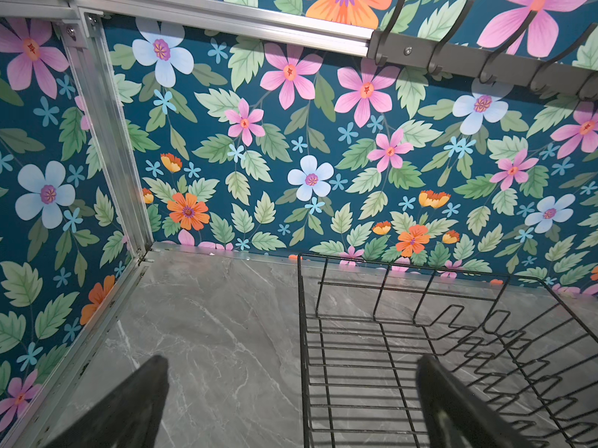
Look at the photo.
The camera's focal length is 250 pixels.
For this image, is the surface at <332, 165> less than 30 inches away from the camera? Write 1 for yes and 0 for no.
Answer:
1
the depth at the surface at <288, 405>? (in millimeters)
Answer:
approximately 348 millimeters
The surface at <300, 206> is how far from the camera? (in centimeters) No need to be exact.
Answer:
approximately 52 centimeters
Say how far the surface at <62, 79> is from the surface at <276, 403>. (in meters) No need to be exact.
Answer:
approximately 0.52 meters
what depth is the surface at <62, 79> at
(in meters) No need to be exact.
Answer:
approximately 0.34 meters
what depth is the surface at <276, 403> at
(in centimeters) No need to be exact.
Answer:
approximately 35 centimeters
